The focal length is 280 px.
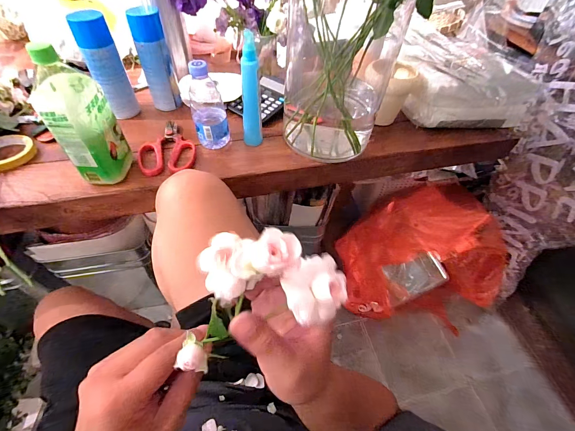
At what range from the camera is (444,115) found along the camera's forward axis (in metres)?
0.640

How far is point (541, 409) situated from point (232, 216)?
4.341 feet

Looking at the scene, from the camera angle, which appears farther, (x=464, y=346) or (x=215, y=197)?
(x=464, y=346)

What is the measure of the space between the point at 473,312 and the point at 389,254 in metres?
0.441

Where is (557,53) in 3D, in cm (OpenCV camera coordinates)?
(81.4, -49.0, 85.7)

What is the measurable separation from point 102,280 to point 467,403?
1.361 m

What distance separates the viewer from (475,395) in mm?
1020

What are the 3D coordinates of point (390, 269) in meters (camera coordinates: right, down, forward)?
(0.402, 0.210, 1.109)

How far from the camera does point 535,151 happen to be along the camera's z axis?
959mm

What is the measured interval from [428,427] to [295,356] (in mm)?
287

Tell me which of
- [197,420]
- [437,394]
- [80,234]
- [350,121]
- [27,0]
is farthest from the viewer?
[437,394]

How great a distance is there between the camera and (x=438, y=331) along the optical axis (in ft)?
3.723

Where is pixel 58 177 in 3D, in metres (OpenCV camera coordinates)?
(-0.425, -0.071, 0.527)

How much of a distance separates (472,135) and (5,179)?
3.282 feet

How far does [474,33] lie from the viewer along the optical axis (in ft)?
2.845

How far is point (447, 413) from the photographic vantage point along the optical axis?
1005 millimetres

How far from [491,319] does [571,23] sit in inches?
40.25

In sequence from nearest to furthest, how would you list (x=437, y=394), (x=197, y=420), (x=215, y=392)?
(x=197, y=420)
(x=215, y=392)
(x=437, y=394)

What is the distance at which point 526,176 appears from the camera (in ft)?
3.281

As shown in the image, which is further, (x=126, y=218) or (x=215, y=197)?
(x=126, y=218)

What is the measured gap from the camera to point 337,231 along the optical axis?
143.3 cm

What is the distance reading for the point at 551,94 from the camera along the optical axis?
886mm

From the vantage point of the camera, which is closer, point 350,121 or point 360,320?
point 350,121
